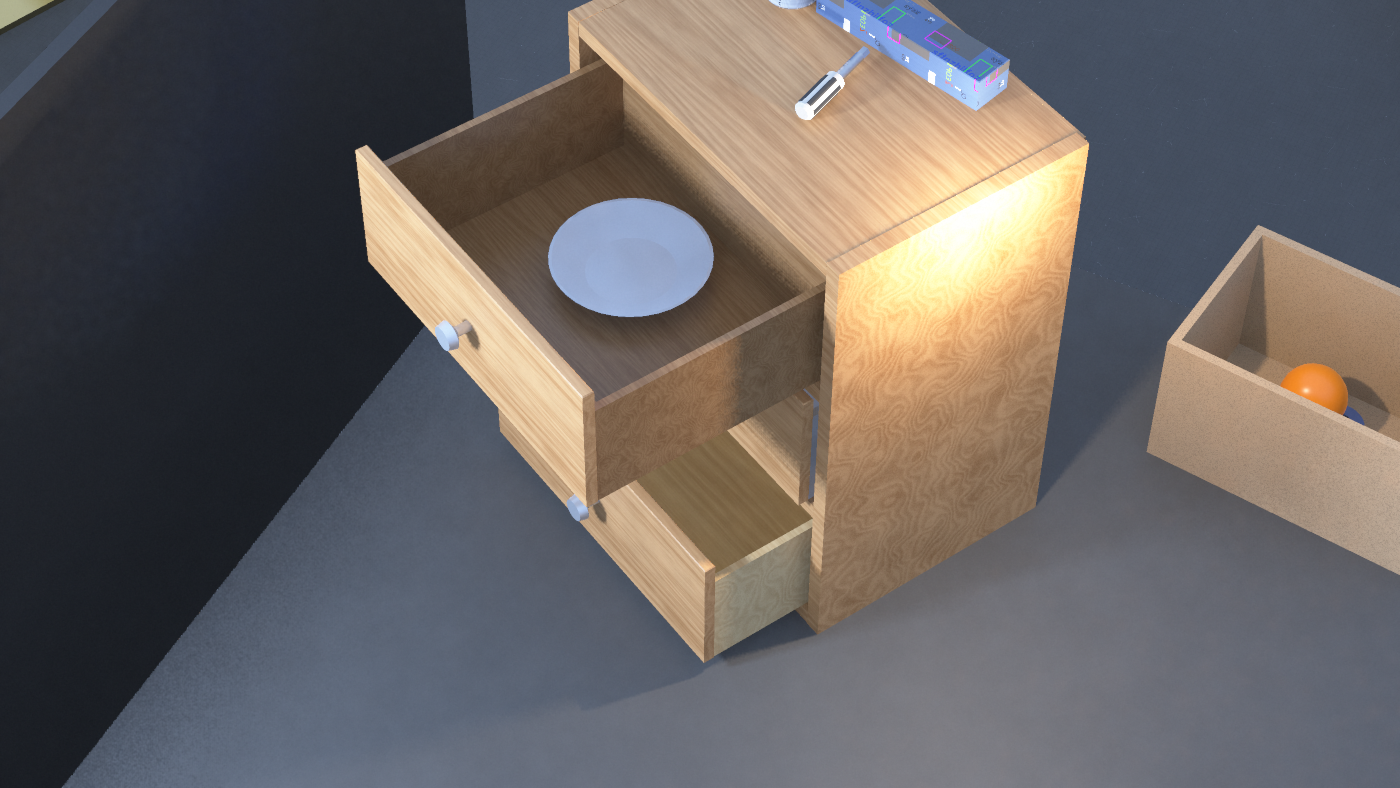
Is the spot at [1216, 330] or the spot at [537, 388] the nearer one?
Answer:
The spot at [537, 388] sits closer.
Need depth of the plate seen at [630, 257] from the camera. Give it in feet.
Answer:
The depth is 8.8 feet.
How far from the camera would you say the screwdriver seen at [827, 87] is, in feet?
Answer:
Looks like 8.4 feet.
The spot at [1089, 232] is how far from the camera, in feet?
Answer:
Estimated at 13.4 feet.
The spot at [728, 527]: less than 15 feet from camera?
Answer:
Yes
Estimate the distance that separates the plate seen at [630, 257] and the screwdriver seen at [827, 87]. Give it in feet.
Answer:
0.8 feet or so.
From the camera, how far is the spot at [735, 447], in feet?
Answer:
Somewhere near 9.7 feet.
